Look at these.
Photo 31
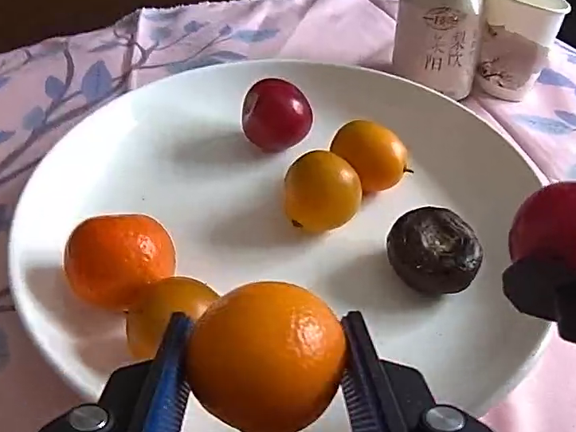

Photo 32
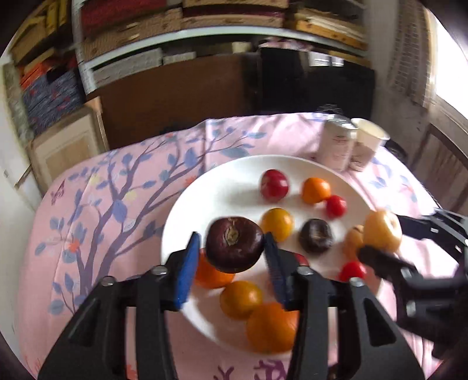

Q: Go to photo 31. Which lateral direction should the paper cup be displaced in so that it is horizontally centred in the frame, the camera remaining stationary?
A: left
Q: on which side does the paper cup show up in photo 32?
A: right
